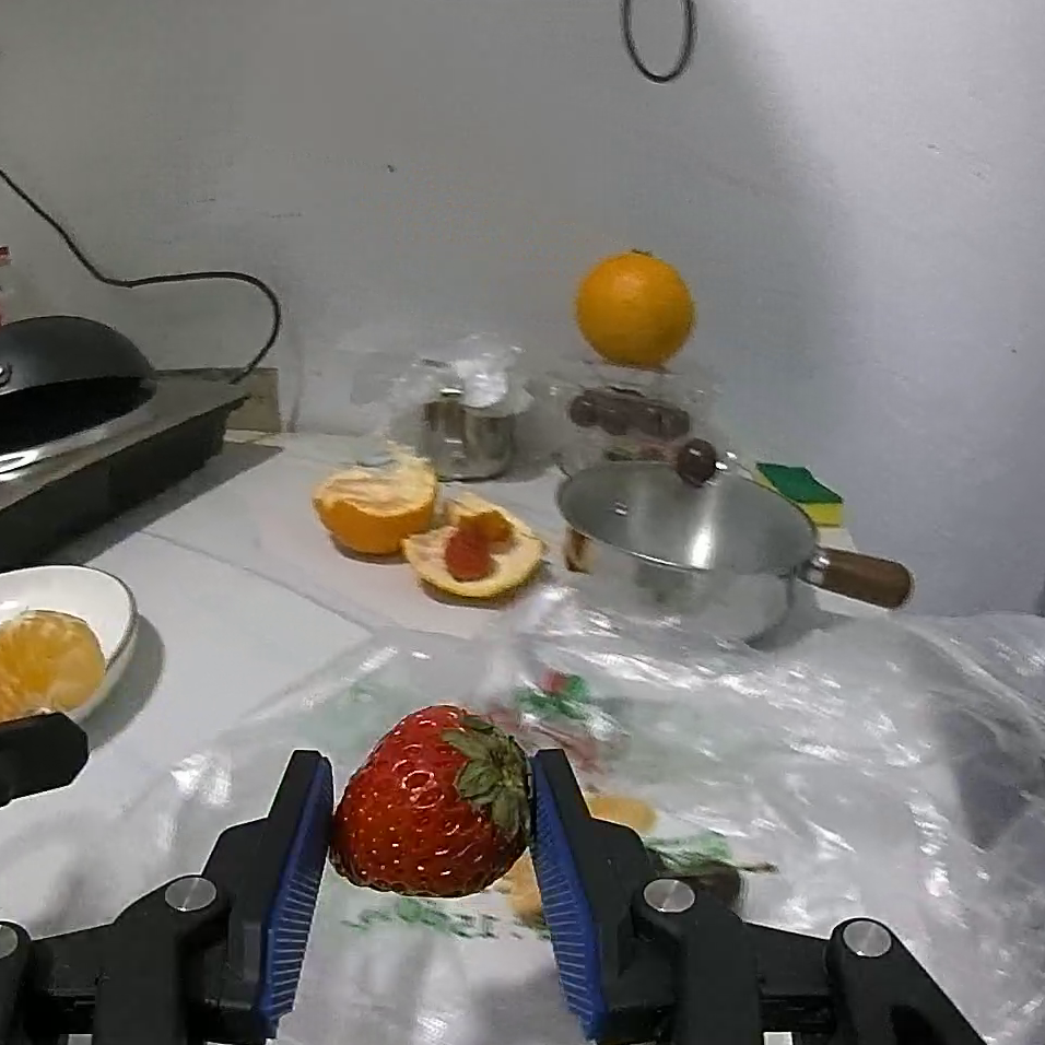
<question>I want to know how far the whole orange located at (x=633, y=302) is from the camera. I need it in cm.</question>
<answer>approx. 44.5 centimeters</answer>
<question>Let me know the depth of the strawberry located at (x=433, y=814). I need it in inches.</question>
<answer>approx. 3.9 inches</answer>
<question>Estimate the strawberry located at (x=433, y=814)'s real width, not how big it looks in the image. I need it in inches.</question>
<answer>approx. 1.2 inches</answer>
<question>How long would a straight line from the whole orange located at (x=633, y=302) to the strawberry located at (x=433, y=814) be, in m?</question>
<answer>approx. 0.450 meters</answer>
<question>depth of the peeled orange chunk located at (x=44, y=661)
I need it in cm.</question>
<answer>approx. 13.1 centimeters</answer>
